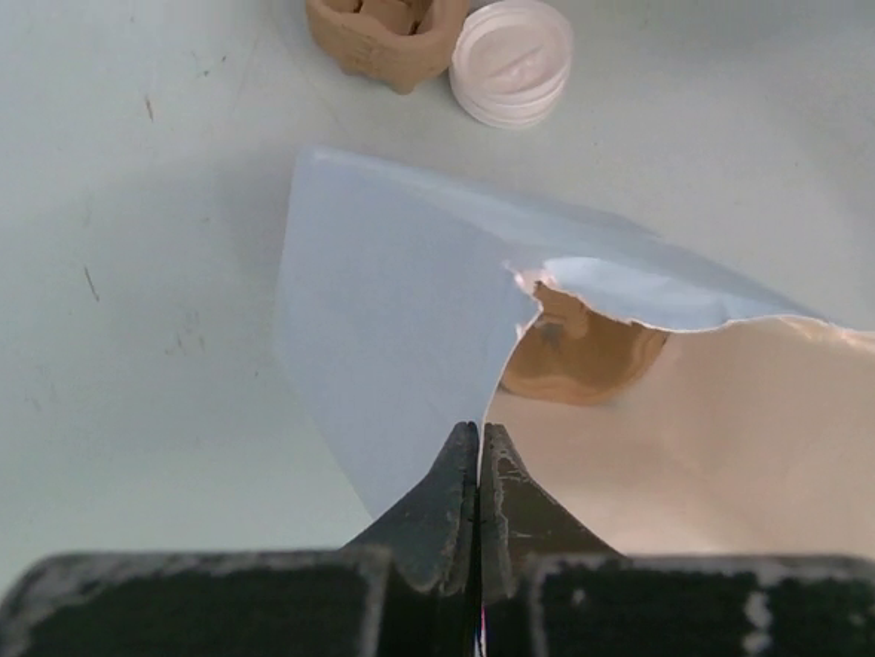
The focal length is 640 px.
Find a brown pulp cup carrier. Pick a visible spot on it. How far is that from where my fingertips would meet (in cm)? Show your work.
Where the fingertips would meet: at (481, 435), depth ≈ 14.9 cm
Brown pulp cup carrier: at (389, 37), depth ≈ 42.2 cm
Ahead = object depth - fingertip depth = 42.2 - 14.9 = 27.3 cm
Right of the fingertips ≈ -6.3 cm
Down from the fingertips ≈ -23.1 cm
Total distance = √(ahead² + right² + down²) = √(27.3² + (-6.3)² + (-23.1)²) = 36.3 cm
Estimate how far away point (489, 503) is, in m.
0.096
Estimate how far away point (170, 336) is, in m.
0.417
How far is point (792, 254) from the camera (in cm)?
51.8
